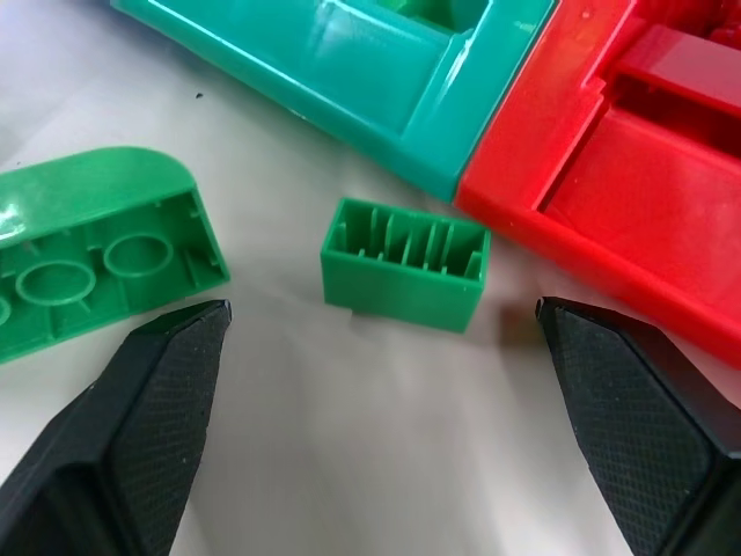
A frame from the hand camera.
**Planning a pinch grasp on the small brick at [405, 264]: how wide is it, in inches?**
Around 1.2in, I'd say.

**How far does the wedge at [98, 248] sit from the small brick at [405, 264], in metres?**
Somewhere around 0.060m.

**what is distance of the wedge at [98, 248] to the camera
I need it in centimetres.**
8.8cm or so.

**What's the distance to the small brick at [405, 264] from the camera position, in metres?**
The small brick at [405, 264] sits about 0.092m away.

